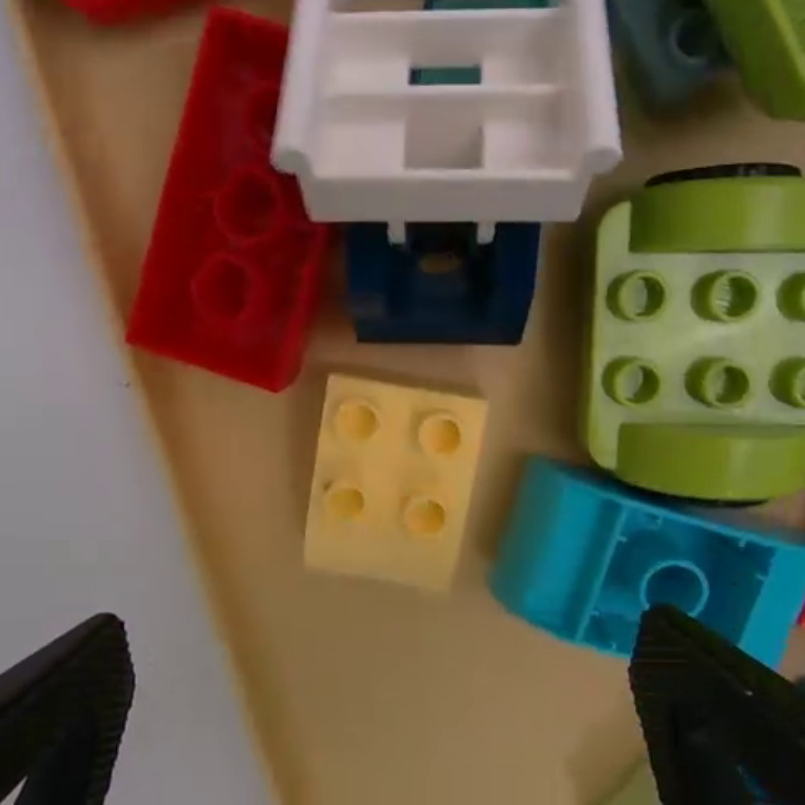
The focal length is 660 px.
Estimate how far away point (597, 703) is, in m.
0.15
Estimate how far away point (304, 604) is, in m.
0.16
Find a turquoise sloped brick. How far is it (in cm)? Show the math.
Location: (651, 560)
Edge pixels: (503, 535), (796, 619)
Size in the image = sqrt((796 - 503)**2 + (619 - 535)**2) = 305 px
Physical size ~ 5.7 cm
Depth = focal length * physical size / size in the image = 660 * 5.7 / 305 = 12.3 cm
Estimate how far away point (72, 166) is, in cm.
14.1
